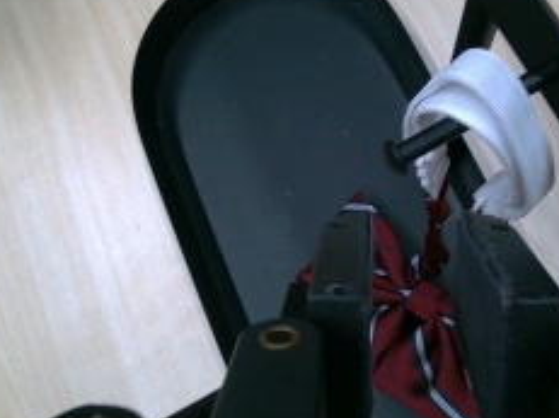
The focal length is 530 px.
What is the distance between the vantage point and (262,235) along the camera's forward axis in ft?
0.983

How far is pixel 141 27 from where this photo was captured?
1.137 feet

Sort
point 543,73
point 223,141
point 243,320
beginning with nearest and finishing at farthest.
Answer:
point 543,73, point 243,320, point 223,141

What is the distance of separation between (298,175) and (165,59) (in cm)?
11.2

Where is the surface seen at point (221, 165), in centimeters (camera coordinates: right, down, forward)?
(-3.2, -2.5, 31.3)

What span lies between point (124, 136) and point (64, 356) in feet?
0.424

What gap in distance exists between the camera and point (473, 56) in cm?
10.8

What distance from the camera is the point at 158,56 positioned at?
0.333m

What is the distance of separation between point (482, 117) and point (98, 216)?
263 millimetres

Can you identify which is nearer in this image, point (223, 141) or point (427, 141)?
point (427, 141)

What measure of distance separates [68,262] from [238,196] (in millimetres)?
103

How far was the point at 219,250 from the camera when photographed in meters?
0.303

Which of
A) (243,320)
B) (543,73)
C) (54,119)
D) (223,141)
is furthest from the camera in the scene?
(54,119)

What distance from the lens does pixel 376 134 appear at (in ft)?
0.981

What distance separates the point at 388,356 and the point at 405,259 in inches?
1.90

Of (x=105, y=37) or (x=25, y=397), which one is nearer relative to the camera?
(x=25, y=397)

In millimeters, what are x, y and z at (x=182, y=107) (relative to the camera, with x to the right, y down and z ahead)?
(-56, -61, 327)

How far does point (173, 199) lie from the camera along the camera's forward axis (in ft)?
1.020

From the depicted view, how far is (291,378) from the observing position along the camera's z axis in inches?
2.45

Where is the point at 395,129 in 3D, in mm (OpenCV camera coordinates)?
(67, -46, 297)

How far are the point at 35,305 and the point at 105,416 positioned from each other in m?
0.282

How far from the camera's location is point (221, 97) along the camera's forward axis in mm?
323

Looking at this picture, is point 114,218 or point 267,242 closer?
point 267,242
